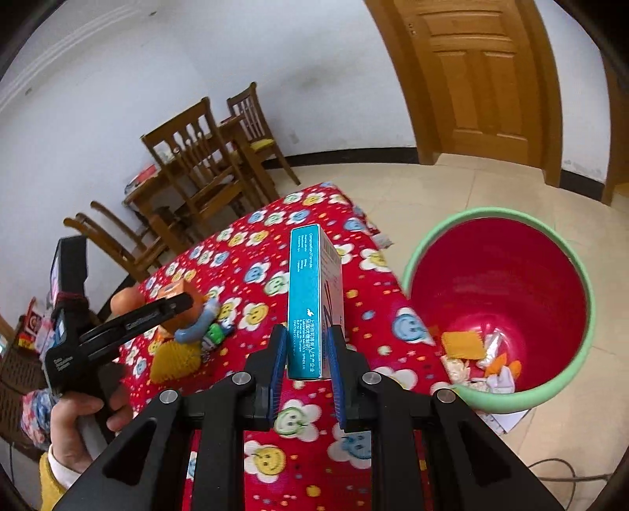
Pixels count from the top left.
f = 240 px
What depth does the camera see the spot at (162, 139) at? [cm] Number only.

86.9

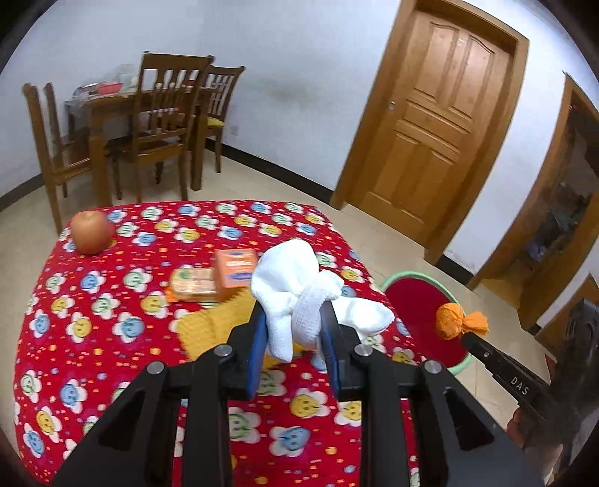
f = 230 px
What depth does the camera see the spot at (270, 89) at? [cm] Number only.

160.2

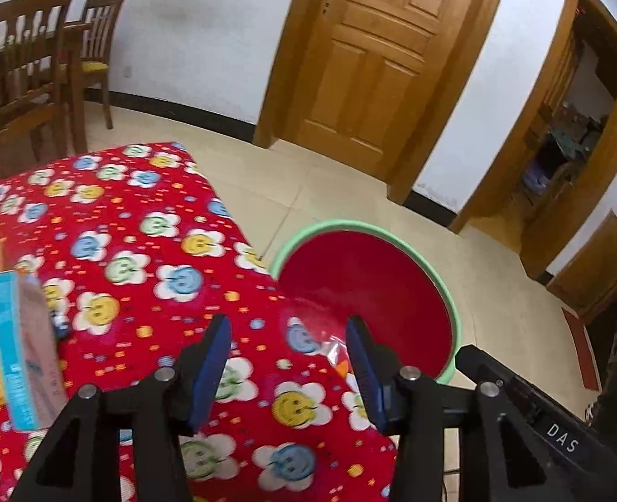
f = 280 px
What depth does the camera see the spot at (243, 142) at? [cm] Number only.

159.3

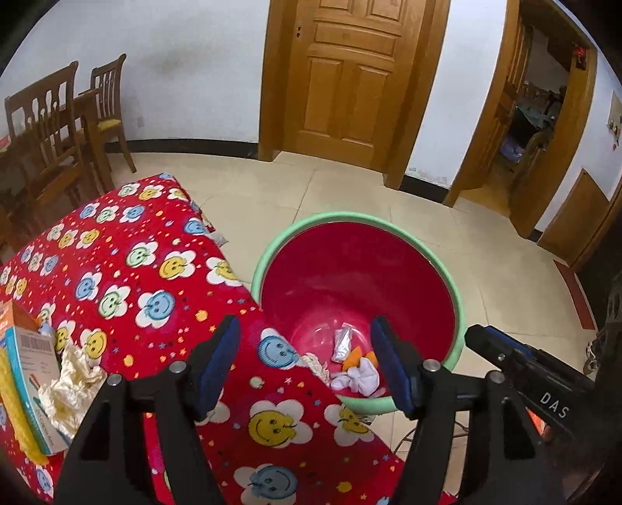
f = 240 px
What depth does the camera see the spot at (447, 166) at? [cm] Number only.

128.6

